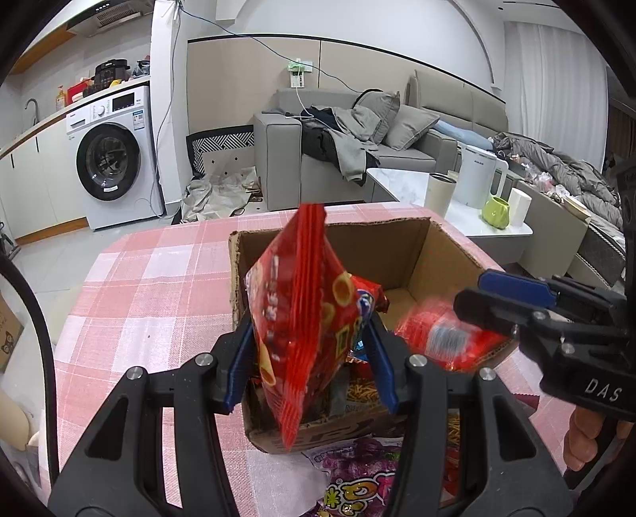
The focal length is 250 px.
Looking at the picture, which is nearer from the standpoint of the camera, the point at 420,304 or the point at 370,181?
the point at 420,304

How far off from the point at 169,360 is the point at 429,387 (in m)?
0.272

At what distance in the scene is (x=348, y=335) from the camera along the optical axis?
0.291 ft

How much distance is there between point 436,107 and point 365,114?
1.122 m

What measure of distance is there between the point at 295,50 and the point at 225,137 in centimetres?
102.5

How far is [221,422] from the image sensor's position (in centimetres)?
17.8

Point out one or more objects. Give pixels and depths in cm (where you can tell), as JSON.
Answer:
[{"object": "red snack bag", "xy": [306, 318], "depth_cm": 7.3}, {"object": "open cardboard box", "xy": [402, 242], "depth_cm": 26.9}, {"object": "purple snack pack", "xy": [357, 477]}]

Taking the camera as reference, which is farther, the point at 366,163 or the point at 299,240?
the point at 366,163

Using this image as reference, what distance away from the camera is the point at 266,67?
167.6 centimetres

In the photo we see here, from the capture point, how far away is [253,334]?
0.311ft

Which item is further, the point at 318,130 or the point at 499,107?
the point at 499,107

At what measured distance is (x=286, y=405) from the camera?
8.0cm

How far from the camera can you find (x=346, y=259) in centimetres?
27.1

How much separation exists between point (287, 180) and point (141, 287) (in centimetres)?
132.9

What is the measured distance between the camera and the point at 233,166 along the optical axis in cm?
209.3

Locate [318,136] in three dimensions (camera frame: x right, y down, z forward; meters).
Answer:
(0.040, -0.699, 1.399)

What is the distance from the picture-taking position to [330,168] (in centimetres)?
152.5

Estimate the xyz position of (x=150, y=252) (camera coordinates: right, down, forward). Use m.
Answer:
(-0.304, 0.005, 0.387)
